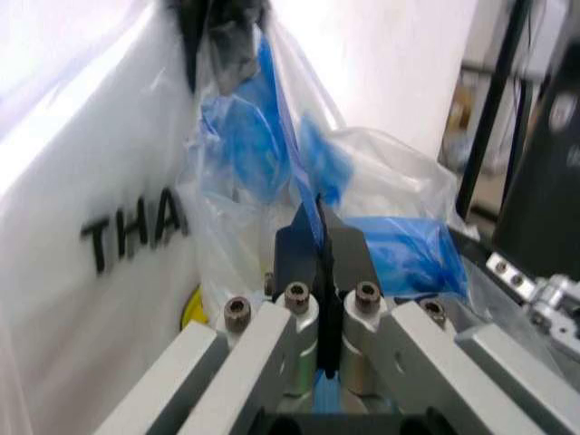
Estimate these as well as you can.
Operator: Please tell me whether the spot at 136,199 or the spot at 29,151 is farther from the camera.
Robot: The spot at 136,199.
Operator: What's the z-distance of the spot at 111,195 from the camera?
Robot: Around 17.9 cm.
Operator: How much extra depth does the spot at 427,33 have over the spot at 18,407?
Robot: Around 28.3 cm.
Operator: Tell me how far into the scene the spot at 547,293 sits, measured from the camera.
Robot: Around 17.7 cm.
